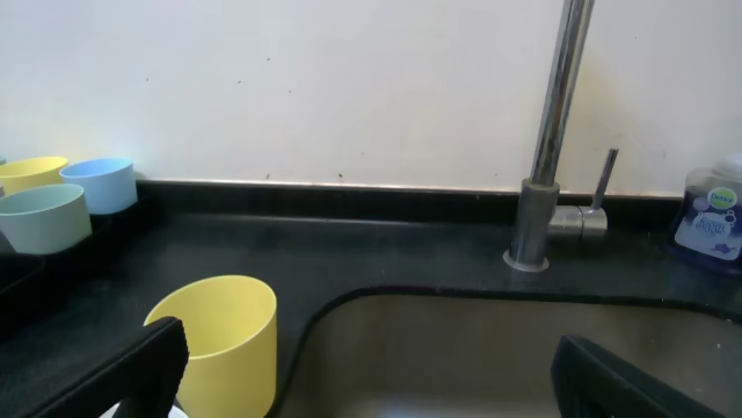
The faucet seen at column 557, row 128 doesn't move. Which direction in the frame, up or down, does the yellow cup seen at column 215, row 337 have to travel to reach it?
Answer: Up
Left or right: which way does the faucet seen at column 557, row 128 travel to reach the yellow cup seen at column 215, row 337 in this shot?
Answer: Left
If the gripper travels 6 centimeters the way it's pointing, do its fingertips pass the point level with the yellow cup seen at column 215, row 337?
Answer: No
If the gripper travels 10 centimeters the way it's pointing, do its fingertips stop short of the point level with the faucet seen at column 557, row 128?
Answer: Yes
